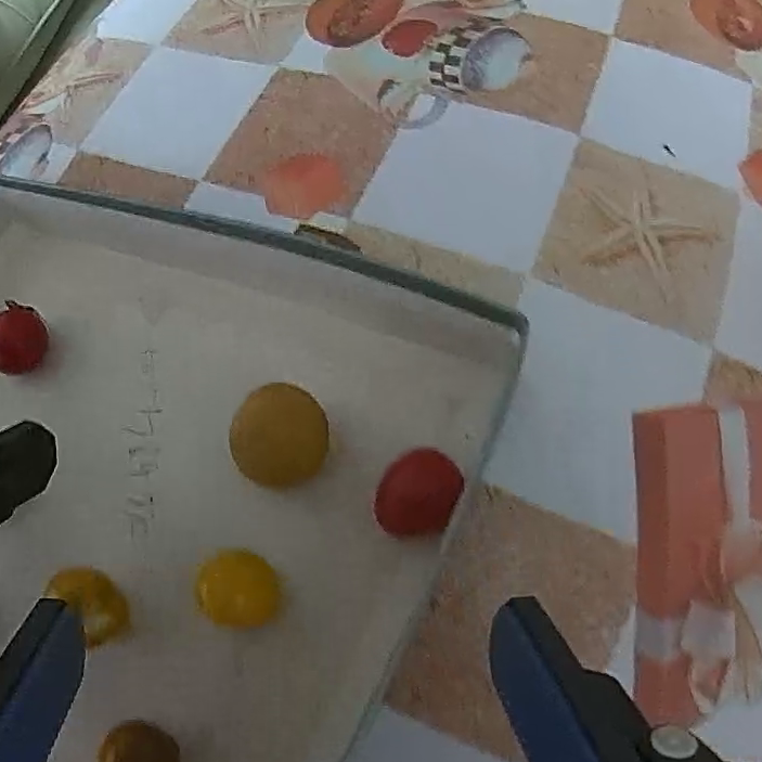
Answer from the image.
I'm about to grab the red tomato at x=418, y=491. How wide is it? Close to 1.9 cm.
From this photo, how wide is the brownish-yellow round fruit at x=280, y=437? Just about 2.6 cm.
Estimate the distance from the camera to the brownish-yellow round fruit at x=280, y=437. 16.9 cm, roughly.
